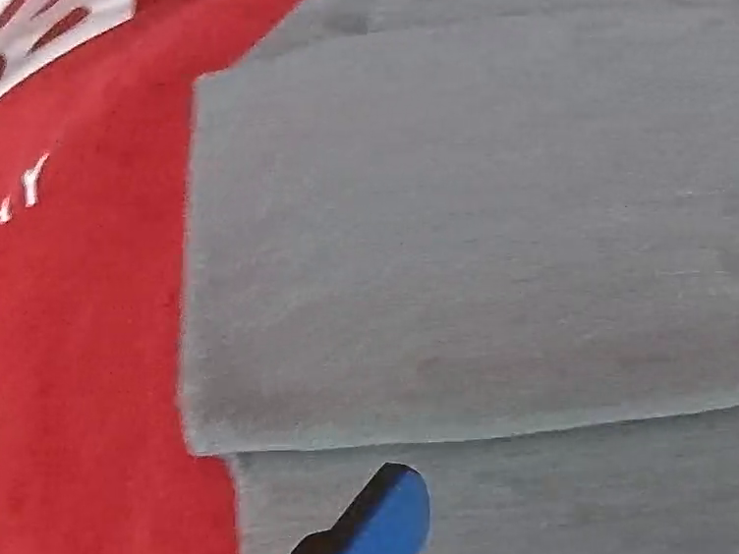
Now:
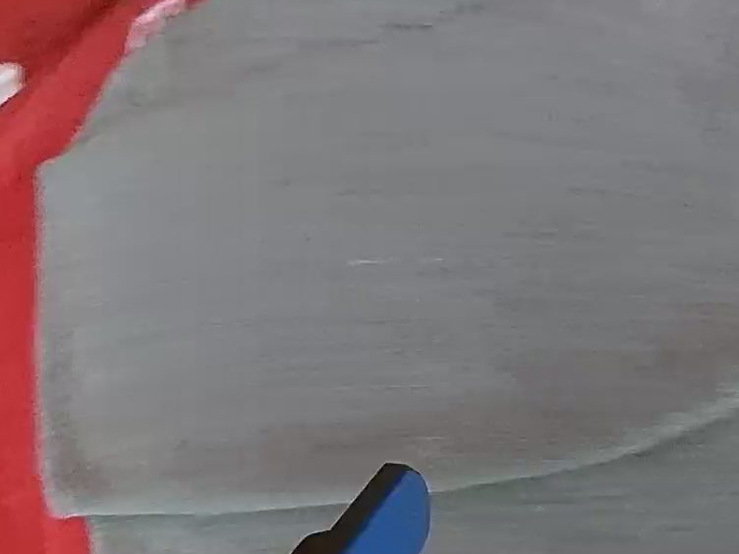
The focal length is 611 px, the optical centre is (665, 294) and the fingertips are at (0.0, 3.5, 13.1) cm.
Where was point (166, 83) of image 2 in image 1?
[397, 10]
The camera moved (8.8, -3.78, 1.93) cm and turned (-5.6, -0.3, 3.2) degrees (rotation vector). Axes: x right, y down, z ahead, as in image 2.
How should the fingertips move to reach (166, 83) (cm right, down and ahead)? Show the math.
Match in image 1: (397, 10)
Lens distortion: too large to triangulate
Depth ≈ 16.2 cm
Right of the camera ≈ -18.8 cm
Down from the camera ≈ -8.0 cm
From the fingertips = (right, down, depth) - fingertips = (-18.8, -8.0, 16.2) - (0.0, 3.5, 13.1) = (-18.8, -11.5, 3.1) cm
Between the fingers? no
